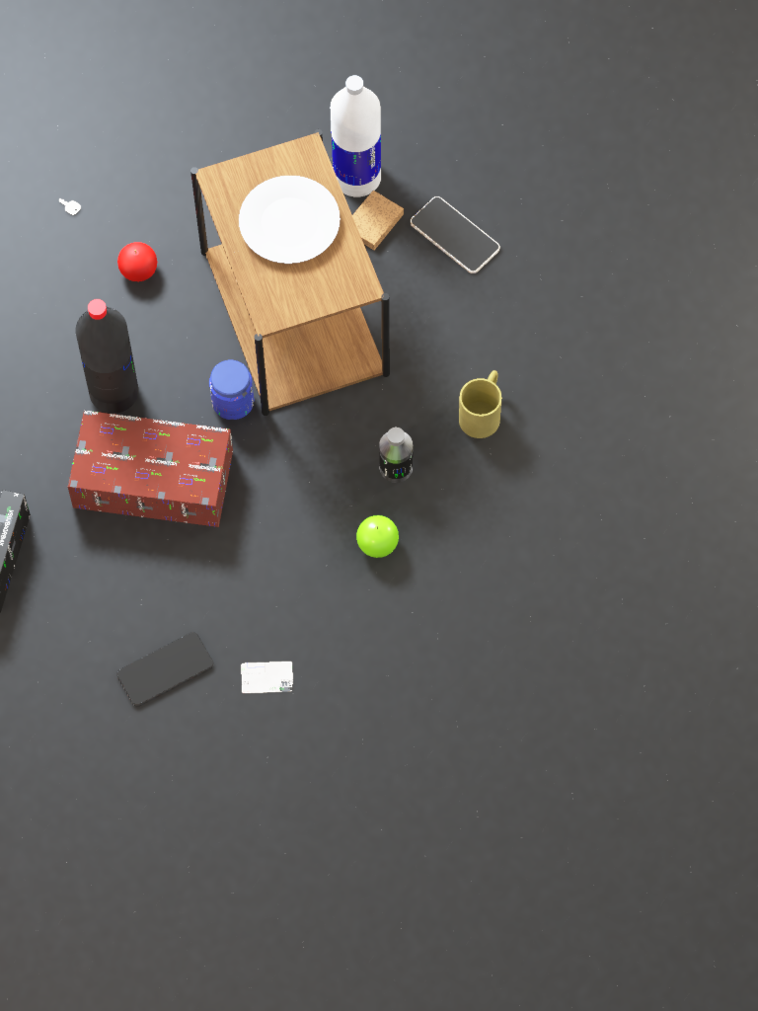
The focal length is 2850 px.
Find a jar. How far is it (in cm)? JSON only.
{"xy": [231, 390], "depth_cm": 494.2}
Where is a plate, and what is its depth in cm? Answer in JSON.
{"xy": [289, 219], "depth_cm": 486.5}
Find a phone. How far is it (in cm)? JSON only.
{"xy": [455, 235], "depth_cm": 517.1}
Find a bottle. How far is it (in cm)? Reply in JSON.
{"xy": [396, 455], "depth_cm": 488.8}
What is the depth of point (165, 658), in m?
4.834
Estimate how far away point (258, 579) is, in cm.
490.2
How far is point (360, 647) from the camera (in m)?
4.848
